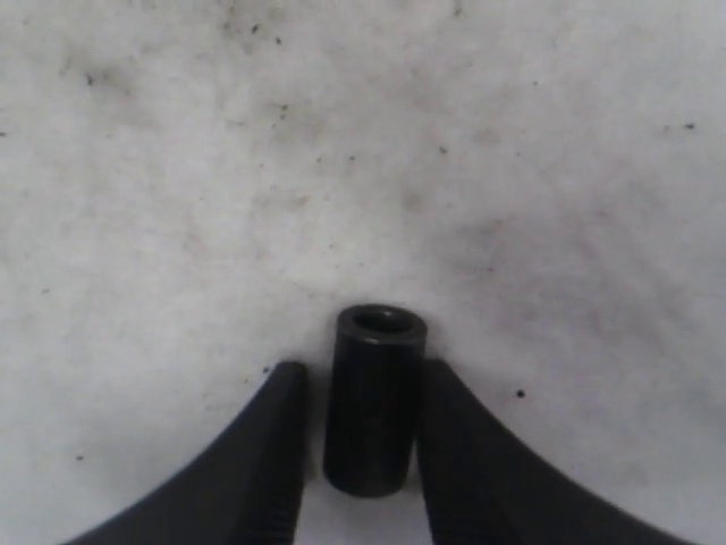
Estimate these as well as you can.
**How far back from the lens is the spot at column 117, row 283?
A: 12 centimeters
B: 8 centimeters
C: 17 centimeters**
A

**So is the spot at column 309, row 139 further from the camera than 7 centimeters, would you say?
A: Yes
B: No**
A

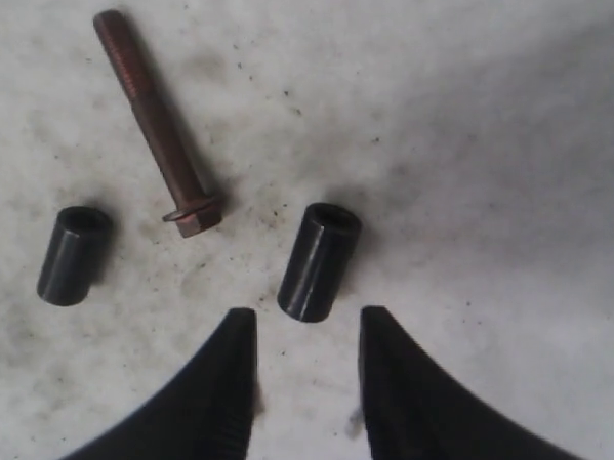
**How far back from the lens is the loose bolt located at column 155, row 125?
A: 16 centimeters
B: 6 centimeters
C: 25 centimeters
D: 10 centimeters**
A

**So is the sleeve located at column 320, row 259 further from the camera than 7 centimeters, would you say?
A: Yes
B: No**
A

